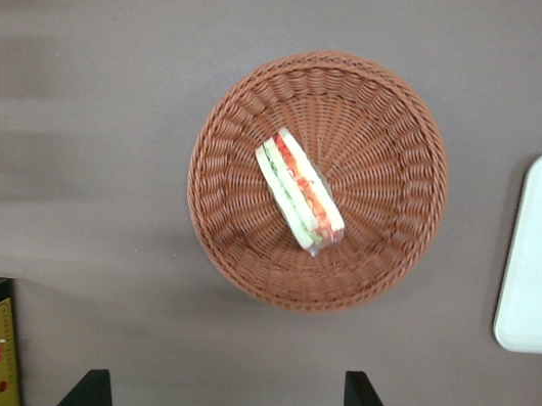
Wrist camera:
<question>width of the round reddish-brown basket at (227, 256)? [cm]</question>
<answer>28.9 centimeters</answer>
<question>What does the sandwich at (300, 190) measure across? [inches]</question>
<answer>Around 2.1 inches, I'd say.</answer>
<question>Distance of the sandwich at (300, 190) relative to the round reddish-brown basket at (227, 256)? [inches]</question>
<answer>Approximately 5.0 inches.</answer>
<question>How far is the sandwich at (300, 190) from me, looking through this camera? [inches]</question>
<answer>Depth: 16.3 inches.</answer>
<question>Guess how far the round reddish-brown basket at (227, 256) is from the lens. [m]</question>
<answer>0.481 meters from the camera.</answer>
